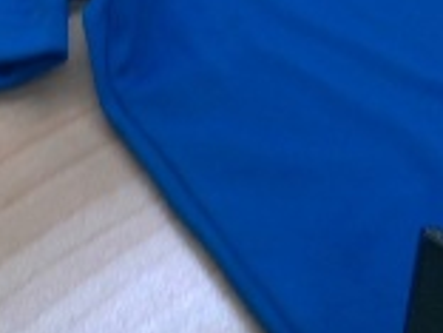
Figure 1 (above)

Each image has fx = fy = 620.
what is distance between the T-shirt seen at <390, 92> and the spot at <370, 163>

It comes to 2.4 centimetres.

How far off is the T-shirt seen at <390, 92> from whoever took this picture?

The camera is 16.9 centimetres from the T-shirt seen at <390, 92>.

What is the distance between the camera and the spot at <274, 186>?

Looks like 14.8 centimetres.

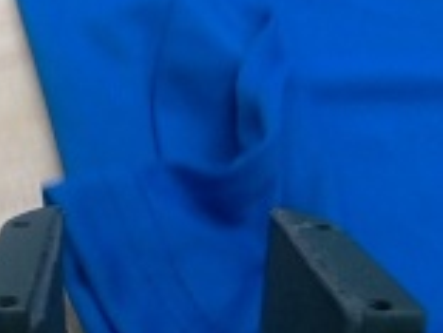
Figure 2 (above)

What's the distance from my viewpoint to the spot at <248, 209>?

Approximately 13.8 centimetres.

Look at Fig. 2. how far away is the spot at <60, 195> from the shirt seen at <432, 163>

They're about 10.0 centimetres apart.

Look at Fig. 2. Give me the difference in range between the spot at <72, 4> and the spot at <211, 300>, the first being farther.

4.8 centimetres more distance.

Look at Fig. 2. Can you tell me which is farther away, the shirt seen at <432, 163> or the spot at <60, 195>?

The shirt seen at <432, 163> sits farther back.

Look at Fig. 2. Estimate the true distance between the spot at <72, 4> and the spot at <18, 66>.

I get 2.5 centimetres.

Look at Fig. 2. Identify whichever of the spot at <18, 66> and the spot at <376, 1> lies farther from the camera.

The spot at <376, 1> is the more distant one.

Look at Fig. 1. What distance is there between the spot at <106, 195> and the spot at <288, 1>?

Looks like 8.1 centimetres.

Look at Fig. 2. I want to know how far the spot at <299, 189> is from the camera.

It's about 14.8 centimetres away.

